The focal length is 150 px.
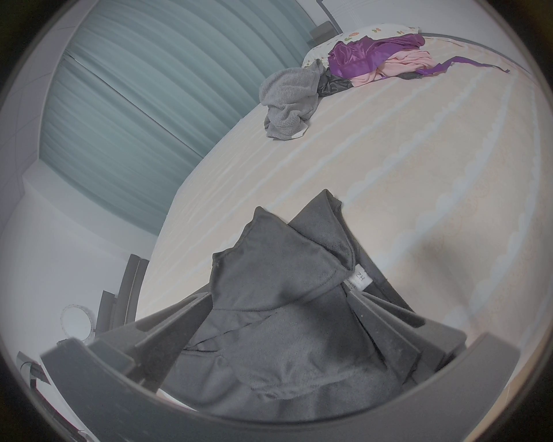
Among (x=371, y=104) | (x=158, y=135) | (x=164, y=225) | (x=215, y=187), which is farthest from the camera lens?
(x=158, y=135)

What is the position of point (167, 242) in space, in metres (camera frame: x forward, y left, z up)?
(0.596, 0.500, -0.102)

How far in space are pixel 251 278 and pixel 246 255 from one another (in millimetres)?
38

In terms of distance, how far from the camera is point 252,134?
20.69 inches

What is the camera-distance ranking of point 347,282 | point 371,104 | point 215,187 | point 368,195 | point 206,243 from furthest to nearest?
point 215,187, point 206,243, point 371,104, point 368,195, point 347,282

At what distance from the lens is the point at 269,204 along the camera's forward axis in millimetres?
241

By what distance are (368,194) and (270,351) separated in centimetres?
19.1

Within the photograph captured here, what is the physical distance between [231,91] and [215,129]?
385mm

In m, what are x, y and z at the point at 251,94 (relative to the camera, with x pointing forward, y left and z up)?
(1.088, 0.222, 1.138)

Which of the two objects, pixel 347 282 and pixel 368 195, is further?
pixel 368 195

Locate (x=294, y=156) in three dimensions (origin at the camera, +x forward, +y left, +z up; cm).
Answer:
(26.4, -3.6, 12.0)

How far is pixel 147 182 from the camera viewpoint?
4.727 feet

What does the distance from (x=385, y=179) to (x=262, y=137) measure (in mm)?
386

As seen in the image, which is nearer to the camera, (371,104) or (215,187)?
(371,104)

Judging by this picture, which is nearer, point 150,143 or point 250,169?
point 250,169

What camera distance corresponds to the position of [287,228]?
0.180 meters

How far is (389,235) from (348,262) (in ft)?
0.152

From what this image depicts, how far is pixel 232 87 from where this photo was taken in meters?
1.012

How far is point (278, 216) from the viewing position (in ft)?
0.706

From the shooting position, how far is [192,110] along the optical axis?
3.493ft

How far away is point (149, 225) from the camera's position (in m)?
1.909

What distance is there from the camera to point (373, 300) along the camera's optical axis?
2.81 inches

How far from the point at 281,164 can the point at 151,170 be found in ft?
6.126
